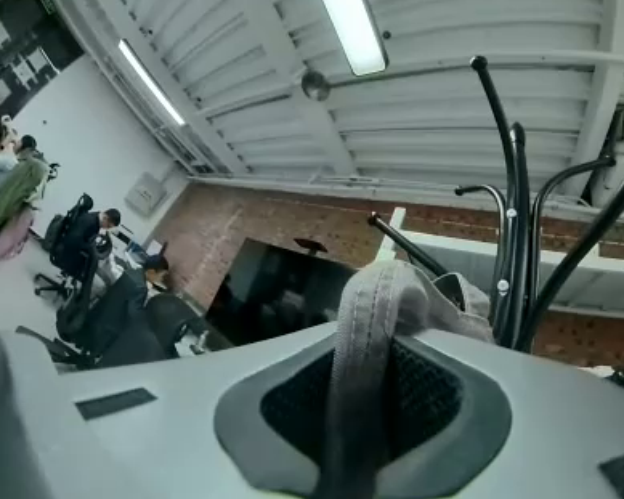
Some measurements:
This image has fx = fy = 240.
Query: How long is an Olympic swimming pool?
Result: 50 metres
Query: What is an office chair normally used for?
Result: It is normally used for sitting at a desk.
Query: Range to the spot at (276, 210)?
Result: 272 centimetres.
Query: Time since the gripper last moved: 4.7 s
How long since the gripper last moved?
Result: The gripper last moved 4.7 seconds ago.
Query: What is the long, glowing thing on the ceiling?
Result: It is a fluorescent-style light fixture.
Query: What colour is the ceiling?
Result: The ceiling is white.
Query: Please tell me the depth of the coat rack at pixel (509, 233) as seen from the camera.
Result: 22 centimetres.
